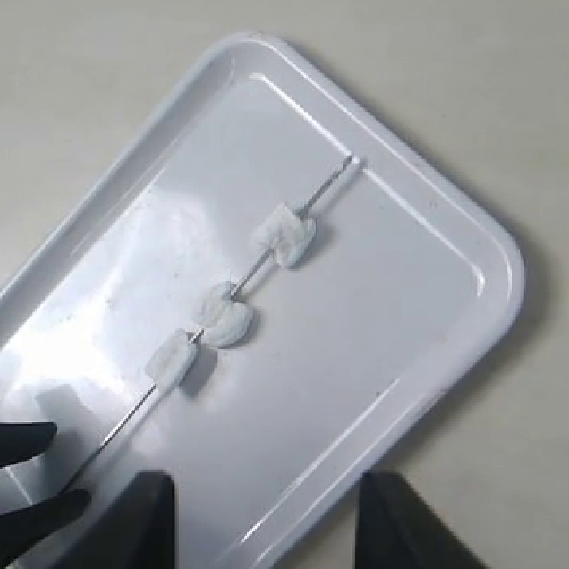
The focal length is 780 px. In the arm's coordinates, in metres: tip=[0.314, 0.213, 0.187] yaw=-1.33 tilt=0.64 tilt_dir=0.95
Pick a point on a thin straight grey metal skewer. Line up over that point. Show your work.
Thin straight grey metal skewer: at (322, 192)
Where the gripper would land: (489, 462)
Gap right in the image: about -0.070 m
Gap up in the image: about 0.114 m
Image right, in the arm's axes = (cos(yaw), sin(yaw)) = (cos(-1.33), sin(-1.33)) = (0.238, -0.971)
Image up, in the arm's axes = (-sin(yaw), cos(yaw)) = (0.971, 0.238)
Move = gap right * image right + gap up * image up = -0.070 * (0.238, -0.971) + 0.114 * (0.971, 0.238) = (0.094, 0.095) m
Target = tip + move = (0.314, 0.213) + (0.094, 0.095) = (0.408, 0.308) m
Distance to move = sqrt(0.094^2 + 0.095^2) = 0.134 m
Lined up already (within 0.02 m)? 0.134 >= 0.02, so no
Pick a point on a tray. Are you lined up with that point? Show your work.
Tray: at (407, 287)
Where the gripper would land: (489, 462)
Gap right in the image: about -0.031 m
Gap up in the image: about 0.069 m
Image right, in the arm's axes = (cos(yaw), sin(yaw)) = (cos(-1.33), sin(-1.33)) = (0.238, -0.971)
Image up, in the arm's axes = (-sin(yaw), cos(yaw)) = (0.971, 0.238)
Move = gap right * image right + gap up * image up = -0.031 * (0.238, -0.971) + 0.069 * (0.971, 0.238) = (0.060, 0.047) m
Target = tip + move = (0.314, 0.213) + (0.060, 0.047) = (0.374, 0.260) m
Distance to move = sqrt(0.060^2 + 0.047^2) = 0.076 m
Lined up (within 0.02 m)? 0.076 >= 0.02, so no
